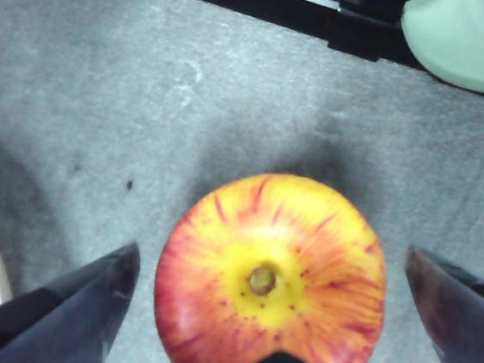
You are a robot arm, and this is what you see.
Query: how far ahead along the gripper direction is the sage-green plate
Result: about 15 millimetres
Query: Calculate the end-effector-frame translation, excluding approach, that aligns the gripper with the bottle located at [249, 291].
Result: not in frame
